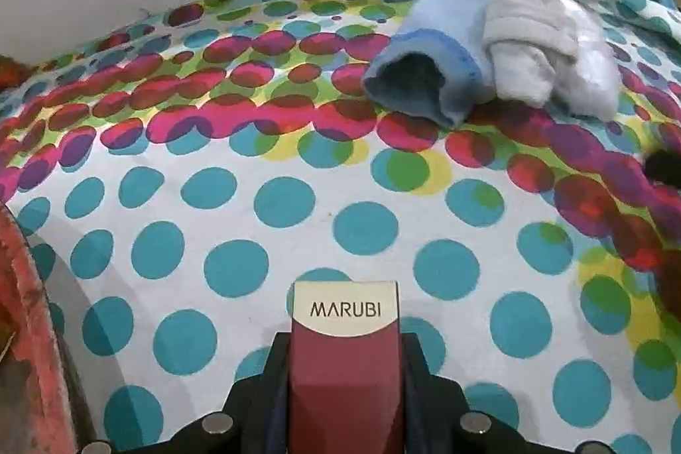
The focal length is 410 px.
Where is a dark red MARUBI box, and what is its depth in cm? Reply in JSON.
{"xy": [346, 389], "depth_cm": 9.6}
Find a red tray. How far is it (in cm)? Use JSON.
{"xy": [18, 270], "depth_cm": 10.5}
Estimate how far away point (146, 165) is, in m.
0.175
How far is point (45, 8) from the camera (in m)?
0.218
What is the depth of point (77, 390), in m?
0.117
